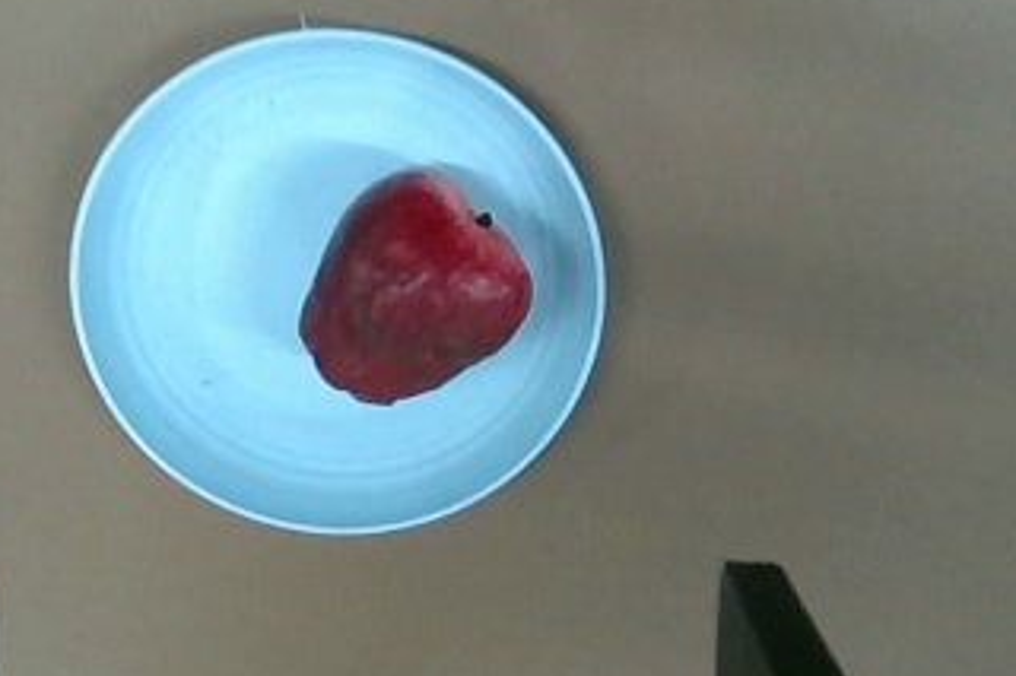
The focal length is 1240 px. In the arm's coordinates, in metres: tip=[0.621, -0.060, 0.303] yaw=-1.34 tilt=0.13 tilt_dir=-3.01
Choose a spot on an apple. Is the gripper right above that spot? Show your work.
Apple: pixel (417, 287)
Where the gripper would land: (411, 192)
Offset right in the picture ≈ 0.002 m
Offset up in the picture ≈ -0.023 m
Picture right, in the arm's axes = (cos(yaw), sin(yaw)) = (cos(-1.34), sin(-1.34)) = (0.229, -0.973)
Picture up, in the arm's axes = (-sin(yaw), cos(yaw)) = (0.973, 0.229)
Move = offset right · picture right + offset up · picture up = 0.002 · (0.229, -0.973) + (-0.023) · (0.973, 0.229) = (-0.022, -0.007) m
Target = tip + move = (0.621, -0.060) + (-0.022, -0.007) = (0.599, -0.067) m
Length of the move = √((-0.022)² + (-0.007)²) = 0.023 m
Lined up (within 0.02 m)? 0.023 ≥ 0.02, so no
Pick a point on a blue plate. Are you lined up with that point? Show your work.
Blue plate: pixel (185, 312)
Where the gripper would land: (411, 192)
Offset right in the picture ≈ -0.092 m
Offset up in the picture ≈ -0.063 m
Picture right, in the arm's axes = (cos(yaw), sin(yaw)) = (cos(-1.34), sin(-1.34)) = (0.229, -0.973)
Picture up, in the arm's axes = (-sin(yaw), cos(yaw)) = (0.973, 0.229)
Move = offset right · picture right + offset up · picture up = -0.092 · (0.229, -0.973) + (-0.063) · (0.973, 0.229) = (-0.082, 0.075) m
Target = tip + move = (0.621, -0.060) + (-0.082, 0.075) = (0.539, 0.015) m
Length of the move = √((-0.082)² + 0.075²) = 0.111 m
Lined up (within 0.02 m)? 0.111 ≥ 0.02, so no
